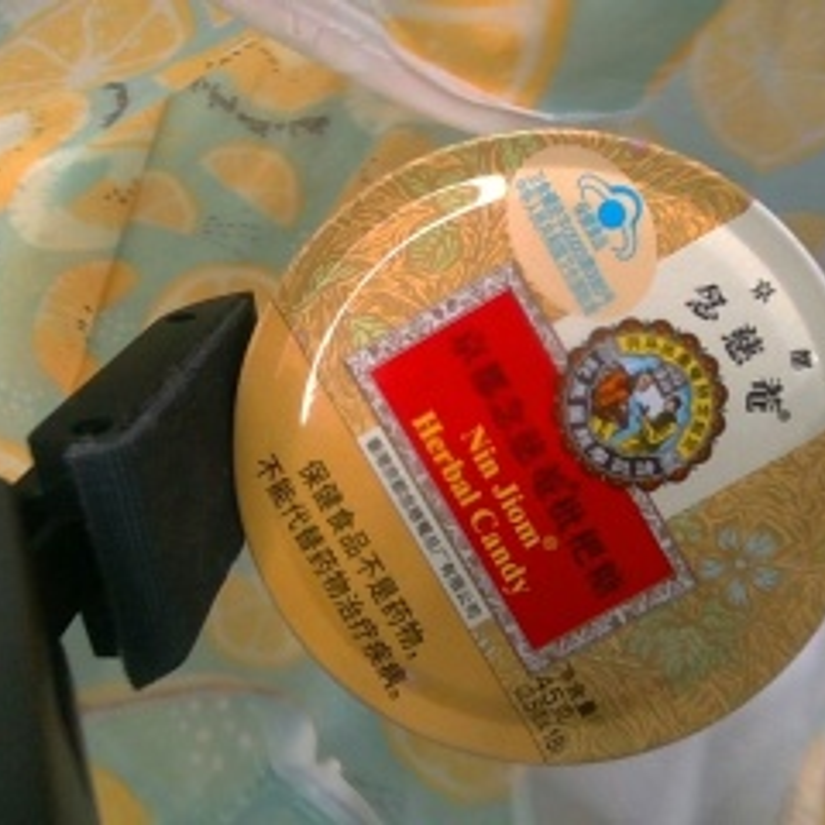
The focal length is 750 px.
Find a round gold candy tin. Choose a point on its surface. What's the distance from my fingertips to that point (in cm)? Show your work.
Where the fingertips would meet: at (517, 380), depth ≈ 10.8 cm
Round gold candy tin: at (558, 417), depth ≈ 7.2 cm
Ahead = object depth - fingertip depth = 7.2 - 10.8 = -3.6 cm
Right of the fingertips ≈ 0.2 cm
Down from the fingertips ≈ 0.5 cm
Distance = sqrt(ahead^2 + right^2 + down^2) = sqrt((-3.6)^2 + 0.2^2 + 0.5^2) = 3.6 cm
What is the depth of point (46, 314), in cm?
20.6
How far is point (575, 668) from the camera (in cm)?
7.5
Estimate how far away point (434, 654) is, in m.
0.075
